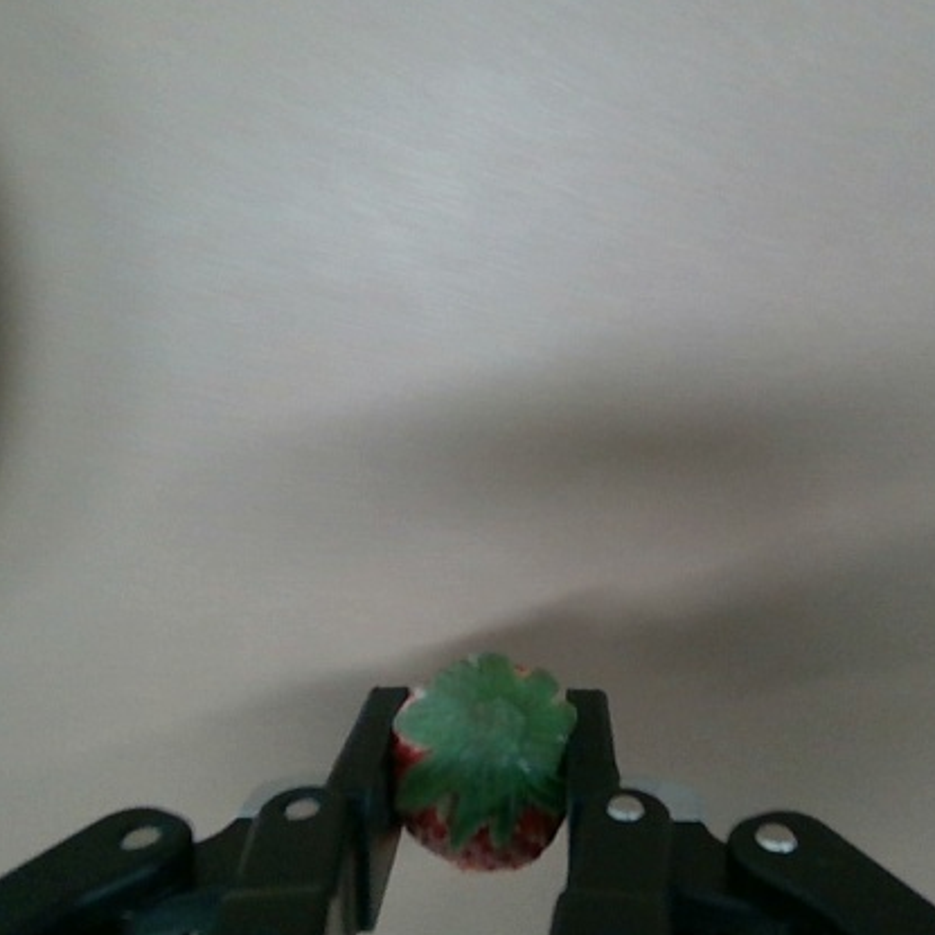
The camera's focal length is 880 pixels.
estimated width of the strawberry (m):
0.027
